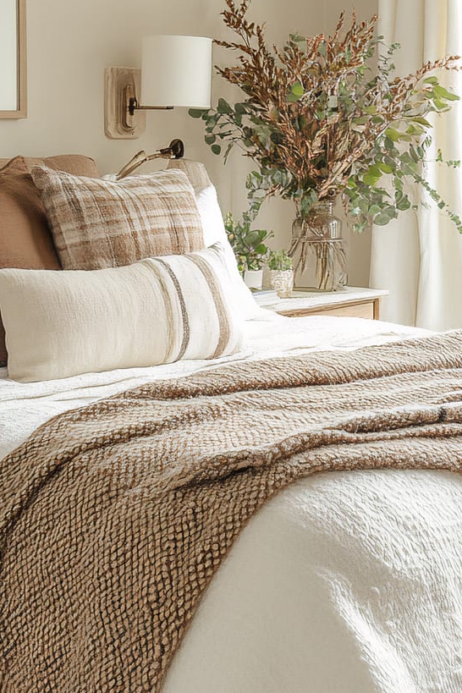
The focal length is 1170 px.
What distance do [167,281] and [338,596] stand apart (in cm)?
130

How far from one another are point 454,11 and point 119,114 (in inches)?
49.4

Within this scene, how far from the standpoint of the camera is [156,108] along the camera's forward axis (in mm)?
3999

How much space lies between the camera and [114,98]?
13.2 feet

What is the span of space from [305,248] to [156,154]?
69 centimetres

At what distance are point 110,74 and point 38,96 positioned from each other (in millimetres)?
303

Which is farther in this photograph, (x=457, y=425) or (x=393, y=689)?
(x=457, y=425)

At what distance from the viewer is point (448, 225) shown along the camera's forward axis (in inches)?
171

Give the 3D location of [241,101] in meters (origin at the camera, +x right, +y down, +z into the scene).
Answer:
(0.04, -0.94, 4.49)

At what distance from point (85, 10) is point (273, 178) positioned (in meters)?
0.85

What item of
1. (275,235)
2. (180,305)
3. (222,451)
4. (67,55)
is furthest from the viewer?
(275,235)

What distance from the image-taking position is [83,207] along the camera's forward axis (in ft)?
9.37

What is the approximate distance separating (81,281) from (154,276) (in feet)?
0.63

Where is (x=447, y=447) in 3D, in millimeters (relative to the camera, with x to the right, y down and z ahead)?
(344, 160, 1883)

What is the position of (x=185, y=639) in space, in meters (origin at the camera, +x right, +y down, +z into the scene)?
(-0.06, 0.40, 1.59)

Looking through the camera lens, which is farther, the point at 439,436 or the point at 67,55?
the point at 67,55

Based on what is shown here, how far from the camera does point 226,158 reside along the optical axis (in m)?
4.24

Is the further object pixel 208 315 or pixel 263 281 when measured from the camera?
pixel 263 281

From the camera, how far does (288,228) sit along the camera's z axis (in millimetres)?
4737

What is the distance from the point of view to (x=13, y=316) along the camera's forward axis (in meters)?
2.53

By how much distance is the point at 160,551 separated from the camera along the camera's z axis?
5.38 feet

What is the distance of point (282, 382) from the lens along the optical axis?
7.35 feet

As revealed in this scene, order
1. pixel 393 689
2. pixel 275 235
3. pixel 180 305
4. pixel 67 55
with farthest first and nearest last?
pixel 275 235, pixel 67 55, pixel 180 305, pixel 393 689
